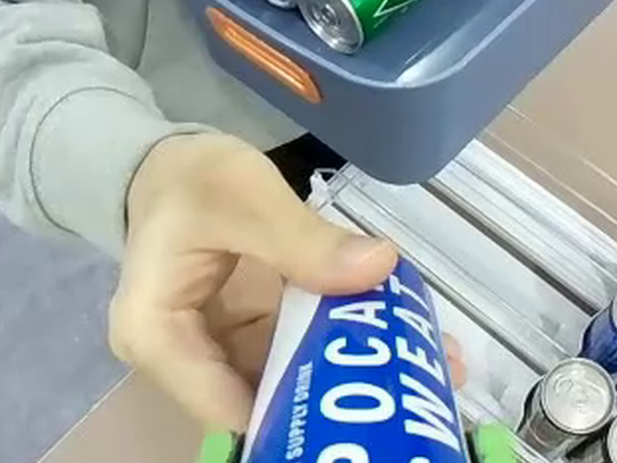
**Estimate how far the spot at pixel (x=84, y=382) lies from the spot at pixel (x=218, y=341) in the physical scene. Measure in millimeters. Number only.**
1411

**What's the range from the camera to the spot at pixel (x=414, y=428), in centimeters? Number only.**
12.1

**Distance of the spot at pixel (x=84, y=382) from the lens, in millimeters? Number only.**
1543

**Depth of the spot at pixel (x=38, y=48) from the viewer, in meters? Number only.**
0.323

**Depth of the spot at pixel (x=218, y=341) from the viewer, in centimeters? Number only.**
25.2

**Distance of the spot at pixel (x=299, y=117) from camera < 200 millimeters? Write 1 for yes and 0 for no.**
0

